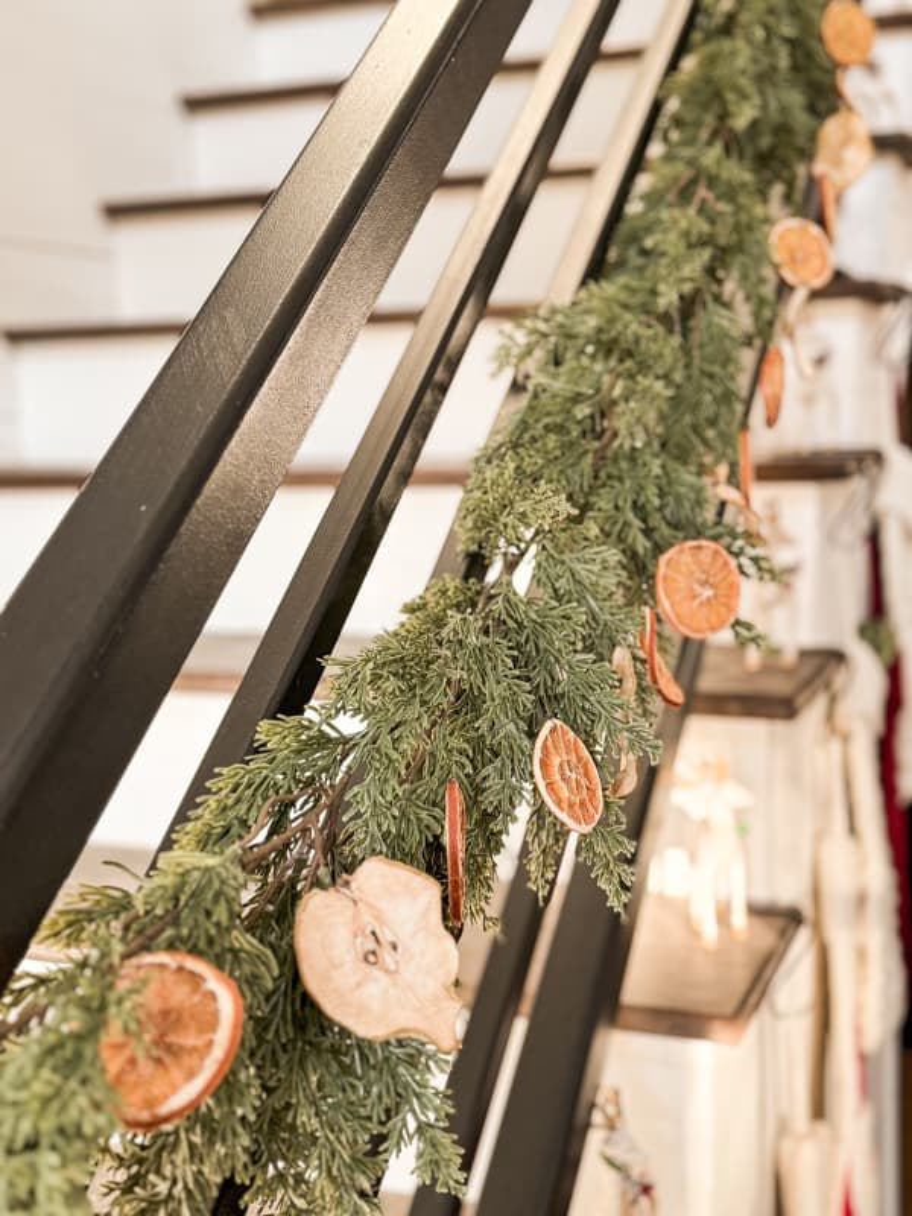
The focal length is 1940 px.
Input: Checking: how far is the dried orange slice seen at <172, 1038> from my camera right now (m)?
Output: Estimated at 0.727 m.
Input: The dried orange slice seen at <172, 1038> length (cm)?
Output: It comes to about 6.8 cm.
